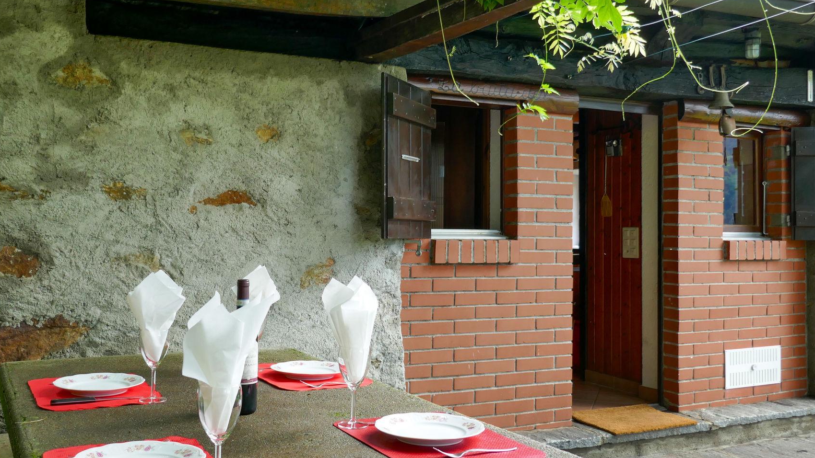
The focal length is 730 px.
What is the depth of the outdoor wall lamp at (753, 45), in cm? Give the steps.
Edge pixels: (753, 28), (753, 59)
Actual size ≈ 17.0 cm
Size in the image = 59 - 28 = 31 px
Depth = focal length × actual size / size in the image = 730 × 17.0 / 31 = 400.3 cm
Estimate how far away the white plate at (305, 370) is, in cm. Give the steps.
Edge pixels: (271, 368), (339, 368)
Actual size ≈ 19.4 cm
Size in the image = 339 - 271 = 68 px
Depth = focal length × actual size / size in the image = 730 × 19.4 / 68 = 208.3 cm
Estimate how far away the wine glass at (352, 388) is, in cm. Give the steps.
Edge pixels: (365, 351), (365, 426)
Actual size ≈ 15.9 cm
Size in the image = 426 - 351 = 75 px
Depth = focal length × actual size / size in the image = 730 × 15.9 / 75 = 154.8 cm
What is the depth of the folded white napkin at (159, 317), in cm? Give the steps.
Edge pixels: (140, 282), (162, 356)
Actual size ≈ 19.0 cm
Size in the image = √((162 - 140)² + (356 - 282)²) = 77 px
Depth = focal length × actual size / size in the image = 730 × 19.0 / 77 = 180.1 cm
